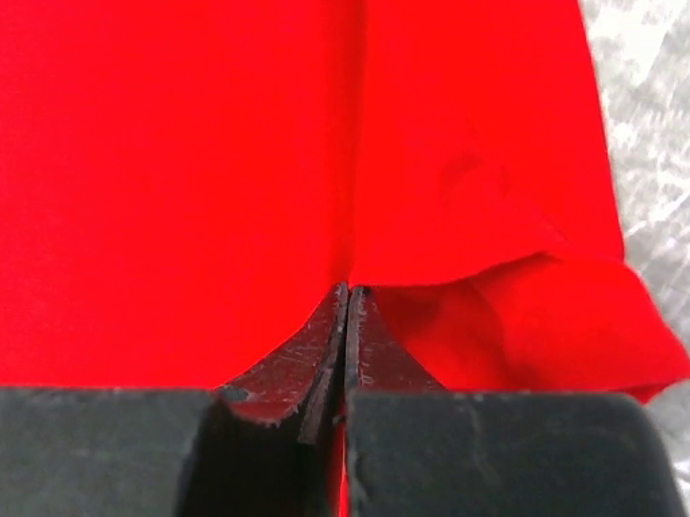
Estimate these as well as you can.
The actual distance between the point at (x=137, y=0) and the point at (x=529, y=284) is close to 20 cm.
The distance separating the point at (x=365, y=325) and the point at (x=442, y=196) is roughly 9 cm.
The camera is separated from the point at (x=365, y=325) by 11 cm.
